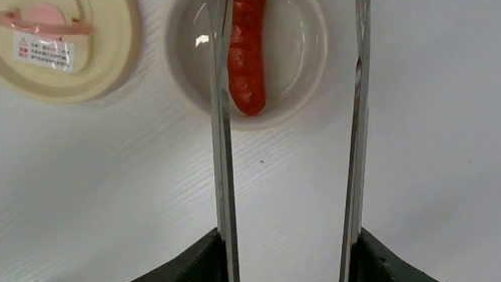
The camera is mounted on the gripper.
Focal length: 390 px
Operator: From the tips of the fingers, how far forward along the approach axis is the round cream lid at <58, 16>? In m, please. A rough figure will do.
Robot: 0.18
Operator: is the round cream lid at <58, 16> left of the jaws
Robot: yep
